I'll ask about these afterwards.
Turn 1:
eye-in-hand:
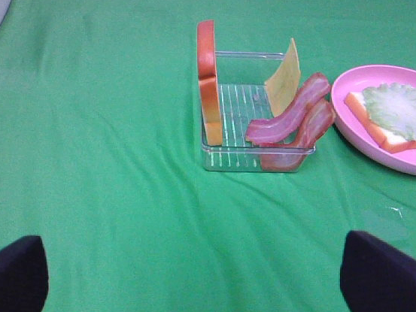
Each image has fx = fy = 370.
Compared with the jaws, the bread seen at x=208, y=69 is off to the right.
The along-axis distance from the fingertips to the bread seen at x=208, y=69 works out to 31.8 cm.
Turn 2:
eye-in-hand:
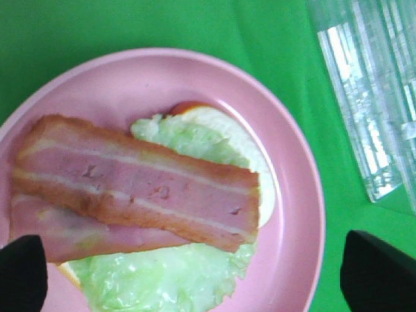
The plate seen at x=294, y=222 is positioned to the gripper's right.
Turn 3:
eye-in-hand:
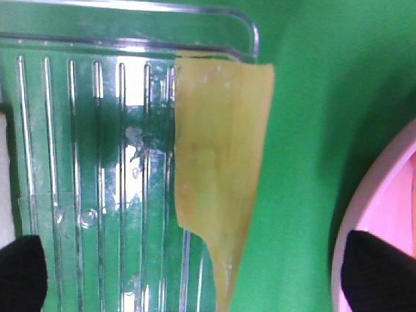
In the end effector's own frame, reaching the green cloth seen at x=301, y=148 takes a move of 5.3 cm to the right, 1.5 cm up and 6.8 cm forward.
